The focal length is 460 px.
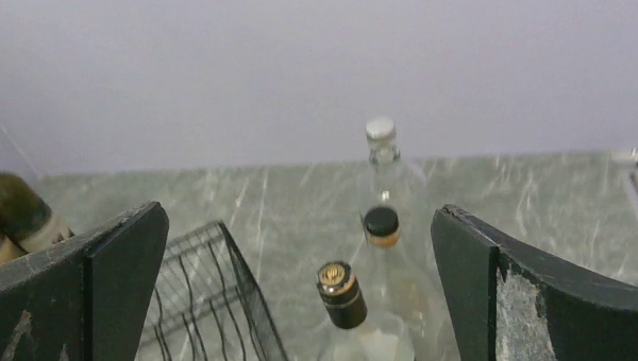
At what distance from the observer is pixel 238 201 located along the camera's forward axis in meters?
0.815

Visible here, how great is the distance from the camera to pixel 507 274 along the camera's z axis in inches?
3.65

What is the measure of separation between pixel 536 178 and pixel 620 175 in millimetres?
114

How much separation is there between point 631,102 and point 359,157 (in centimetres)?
41.5

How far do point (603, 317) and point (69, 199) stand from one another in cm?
102.2

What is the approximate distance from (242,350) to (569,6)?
60.9 centimetres

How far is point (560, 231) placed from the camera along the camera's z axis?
0.631 metres

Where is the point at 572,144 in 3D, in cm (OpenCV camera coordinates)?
(39.7, -5.6, 71.9)

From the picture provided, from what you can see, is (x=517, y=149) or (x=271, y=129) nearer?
(x=517, y=149)

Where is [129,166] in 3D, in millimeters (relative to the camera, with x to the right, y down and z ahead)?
(-395, -30, 954)

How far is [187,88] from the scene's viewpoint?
0.781 metres

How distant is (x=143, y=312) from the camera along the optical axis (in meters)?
0.132

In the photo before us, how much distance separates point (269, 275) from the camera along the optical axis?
2.263 ft

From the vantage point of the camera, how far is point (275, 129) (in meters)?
0.807

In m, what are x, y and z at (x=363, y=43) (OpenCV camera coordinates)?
(0.064, -0.200, 0.659)

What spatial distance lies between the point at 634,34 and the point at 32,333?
708mm

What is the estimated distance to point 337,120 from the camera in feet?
2.525

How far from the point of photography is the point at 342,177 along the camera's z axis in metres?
0.797

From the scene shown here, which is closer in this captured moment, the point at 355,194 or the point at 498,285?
the point at 498,285

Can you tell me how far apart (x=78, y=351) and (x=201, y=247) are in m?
0.665

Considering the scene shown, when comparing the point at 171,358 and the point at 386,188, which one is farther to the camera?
the point at 171,358

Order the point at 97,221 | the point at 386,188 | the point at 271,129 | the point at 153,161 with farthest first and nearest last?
the point at 153,161, the point at 97,221, the point at 271,129, the point at 386,188

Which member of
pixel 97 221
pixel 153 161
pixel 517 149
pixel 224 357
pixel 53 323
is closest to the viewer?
pixel 53 323
